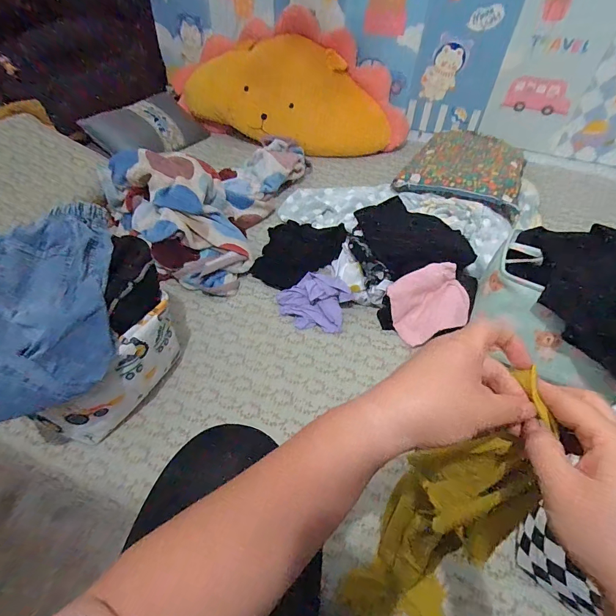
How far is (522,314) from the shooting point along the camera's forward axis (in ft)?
2.557

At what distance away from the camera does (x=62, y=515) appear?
0.691 meters

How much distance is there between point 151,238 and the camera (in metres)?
1.036

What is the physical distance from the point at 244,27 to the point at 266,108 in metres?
0.448

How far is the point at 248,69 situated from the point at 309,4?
0.355m

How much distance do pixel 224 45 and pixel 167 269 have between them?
1378 mm

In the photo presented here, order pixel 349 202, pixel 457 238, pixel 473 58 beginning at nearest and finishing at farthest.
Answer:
pixel 457 238, pixel 349 202, pixel 473 58

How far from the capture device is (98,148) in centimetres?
136.8

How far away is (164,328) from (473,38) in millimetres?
1568

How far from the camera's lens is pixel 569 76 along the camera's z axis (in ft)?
4.516

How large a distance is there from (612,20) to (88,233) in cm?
176.1

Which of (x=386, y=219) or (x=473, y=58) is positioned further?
(x=473, y=58)

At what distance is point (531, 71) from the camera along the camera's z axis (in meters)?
1.409

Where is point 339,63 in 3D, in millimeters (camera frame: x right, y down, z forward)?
(133, -1035, 1544)

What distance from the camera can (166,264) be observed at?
1024mm

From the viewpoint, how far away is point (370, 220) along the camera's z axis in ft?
3.439

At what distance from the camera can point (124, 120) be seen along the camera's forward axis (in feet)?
4.702

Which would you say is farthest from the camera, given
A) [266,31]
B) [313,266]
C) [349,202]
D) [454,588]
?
[266,31]

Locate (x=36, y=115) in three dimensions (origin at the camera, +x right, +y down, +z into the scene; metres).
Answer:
(-0.907, -0.645, 1.220)

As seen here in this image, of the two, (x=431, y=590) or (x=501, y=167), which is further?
(x=501, y=167)

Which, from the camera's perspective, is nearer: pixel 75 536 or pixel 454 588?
pixel 454 588

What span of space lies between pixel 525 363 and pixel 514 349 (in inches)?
0.53

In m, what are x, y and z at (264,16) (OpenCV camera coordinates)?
(-0.187, -1.266, 1.584)
